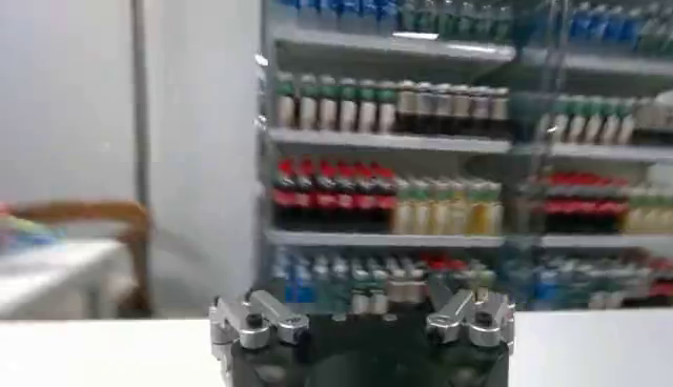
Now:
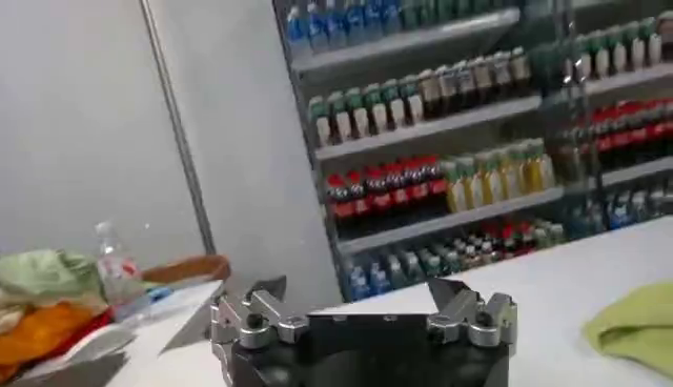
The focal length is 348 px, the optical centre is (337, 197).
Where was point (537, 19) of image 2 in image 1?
[530, 65]
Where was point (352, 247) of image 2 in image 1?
[282, 239]
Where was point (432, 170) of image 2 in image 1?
[386, 185]
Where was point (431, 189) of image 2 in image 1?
[378, 203]
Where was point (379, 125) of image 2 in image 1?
[344, 123]
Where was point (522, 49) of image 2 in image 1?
[506, 90]
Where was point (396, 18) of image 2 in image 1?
[394, 17]
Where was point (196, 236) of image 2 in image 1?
[129, 179]
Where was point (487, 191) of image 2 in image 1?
[432, 221]
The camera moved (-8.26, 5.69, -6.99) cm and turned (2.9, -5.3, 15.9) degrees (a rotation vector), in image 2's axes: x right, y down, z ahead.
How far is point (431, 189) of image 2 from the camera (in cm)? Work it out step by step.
In image 1: (378, 203)
Lens distortion: small
Corrected for the turn = (378, 203) rotated by (-2.9, 5.3, -15.9) degrees = (413, 205)
Shift in x = 413 - 431 = -18 px
Pixels from centre = 413 - 337 = 76 px
Depth = (focal length * move right - pixels from centre * move ahead) / shift = (348 * (-8.26) - 76 * (-6.99)) / (-18) = (-2874.48 - (-531.24)) / (-18) = -2343.24 / (-18) = 130.2 cm
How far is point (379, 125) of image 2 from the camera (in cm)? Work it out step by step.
In image 1: (344, 123)
Lens distortion: small
Corrected for the turn = (344, 123) rotated by (-2.9, 5.3, -15.9) degrees = (358, 137)
Shift in x = 358 - 379 = -21 px
Pixels from centre = 358 - 337 = 21 px
Depth = (focal length * move right - pixels from centre * move ahead) / shift = (348 * (-8.26) - 21 * (-6.99)) / (-21) = (-2874.48 - (-146.79)) / (-21) = -2727.69 / (-21) = 129.9 cm
